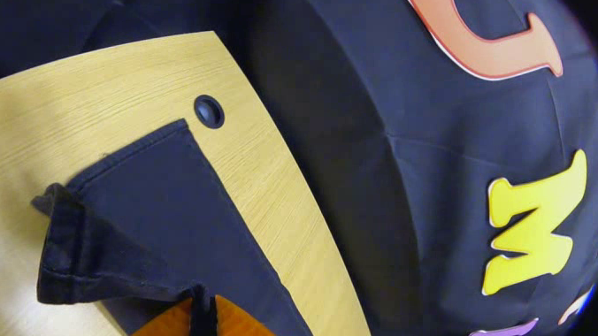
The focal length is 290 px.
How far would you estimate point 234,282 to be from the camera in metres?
0.299

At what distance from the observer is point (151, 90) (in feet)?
0.913

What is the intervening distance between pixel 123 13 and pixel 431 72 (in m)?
0.577

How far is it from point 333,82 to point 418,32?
0.561 ft

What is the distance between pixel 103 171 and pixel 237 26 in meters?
0.370

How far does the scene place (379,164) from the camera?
0.467 metres

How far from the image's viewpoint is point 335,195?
1.744 ft

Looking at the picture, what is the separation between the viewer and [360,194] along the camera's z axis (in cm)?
50.8

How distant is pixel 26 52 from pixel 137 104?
45.6cm

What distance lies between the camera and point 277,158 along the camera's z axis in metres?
0.462

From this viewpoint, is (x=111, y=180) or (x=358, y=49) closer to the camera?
(x=111, y=180)

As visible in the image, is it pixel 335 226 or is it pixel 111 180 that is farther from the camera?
pixel 335 226

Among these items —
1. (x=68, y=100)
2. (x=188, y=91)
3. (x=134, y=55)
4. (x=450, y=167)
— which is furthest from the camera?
(x=450, y=167)

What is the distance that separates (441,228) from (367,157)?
0.707 feet

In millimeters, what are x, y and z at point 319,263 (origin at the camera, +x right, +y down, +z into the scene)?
(47, 196, 501)

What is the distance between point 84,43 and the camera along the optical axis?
0.421m

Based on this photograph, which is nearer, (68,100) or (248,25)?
(68,100)

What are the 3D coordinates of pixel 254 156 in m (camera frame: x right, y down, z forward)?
(-0.064, -0.018, 0.409)

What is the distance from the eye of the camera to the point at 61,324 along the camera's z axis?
0.127m

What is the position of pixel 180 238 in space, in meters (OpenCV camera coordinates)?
(-0.114, 0.079, 0.250)

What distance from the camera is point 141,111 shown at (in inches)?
10.19

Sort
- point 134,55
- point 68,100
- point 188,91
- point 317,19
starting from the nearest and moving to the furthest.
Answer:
point 68,100 < point 134,55 < point 188,91 < point 317,19

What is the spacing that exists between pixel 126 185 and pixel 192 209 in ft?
0.261
